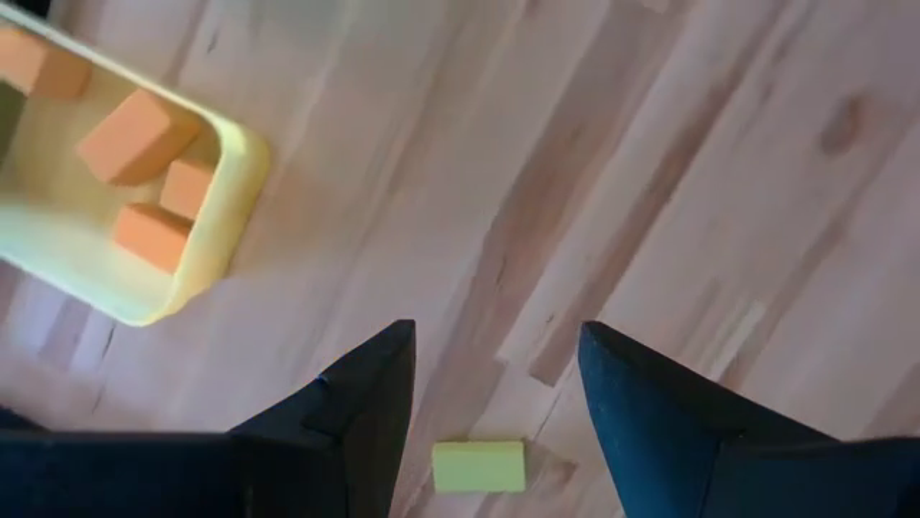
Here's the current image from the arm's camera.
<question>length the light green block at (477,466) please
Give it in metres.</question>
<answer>0.061 meters.</answer>
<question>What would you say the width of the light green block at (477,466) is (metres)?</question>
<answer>0.033 meters.</answer>
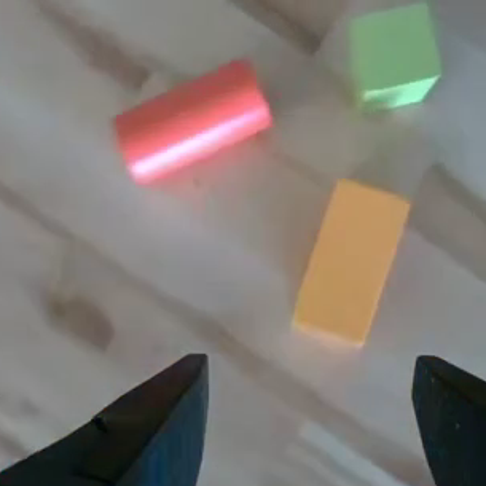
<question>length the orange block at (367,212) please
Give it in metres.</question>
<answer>0.059 meters.</answer>
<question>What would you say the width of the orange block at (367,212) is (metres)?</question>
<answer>0.029 meters.</answer>
